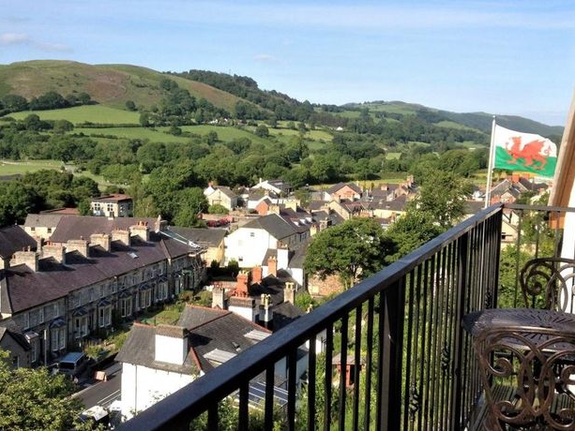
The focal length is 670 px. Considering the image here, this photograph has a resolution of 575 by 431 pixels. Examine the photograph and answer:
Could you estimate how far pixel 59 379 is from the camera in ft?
57.2

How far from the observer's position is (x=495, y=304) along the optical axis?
4973 millimetres

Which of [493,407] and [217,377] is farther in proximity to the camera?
[493,407]

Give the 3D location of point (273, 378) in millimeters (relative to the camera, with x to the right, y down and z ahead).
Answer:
(-27, 317, 1295)

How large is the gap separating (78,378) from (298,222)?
30638mm

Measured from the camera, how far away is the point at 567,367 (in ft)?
8.68

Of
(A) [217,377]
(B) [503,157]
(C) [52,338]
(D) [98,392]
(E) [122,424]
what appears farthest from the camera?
(C) [52,338]

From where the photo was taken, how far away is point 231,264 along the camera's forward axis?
167 feet

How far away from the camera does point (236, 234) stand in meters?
50.9

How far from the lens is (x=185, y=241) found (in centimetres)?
4859

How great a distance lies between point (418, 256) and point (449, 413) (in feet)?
4.40

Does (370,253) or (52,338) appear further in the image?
(370,253)

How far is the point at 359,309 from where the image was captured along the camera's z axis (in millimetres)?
1890

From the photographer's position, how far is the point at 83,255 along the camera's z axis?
121 ft

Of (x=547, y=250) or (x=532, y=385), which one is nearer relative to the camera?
(x=532, y=385)

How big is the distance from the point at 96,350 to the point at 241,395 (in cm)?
3255

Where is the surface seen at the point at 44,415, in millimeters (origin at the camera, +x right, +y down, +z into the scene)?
(-5764, 4751, 15831)

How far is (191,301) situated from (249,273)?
6036 millimetres

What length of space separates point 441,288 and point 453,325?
0.50 metres

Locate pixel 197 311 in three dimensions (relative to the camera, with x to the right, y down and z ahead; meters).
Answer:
(-3.56, 3.80, 26.39)

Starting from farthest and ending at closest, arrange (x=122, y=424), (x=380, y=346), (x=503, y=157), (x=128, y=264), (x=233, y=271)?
(x=233, y=271), (x=128, y=264), (x=503, y=157), (x=380, y=346), (x=122, y=424)

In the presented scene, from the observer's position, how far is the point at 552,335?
2740mm

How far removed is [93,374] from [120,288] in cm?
952
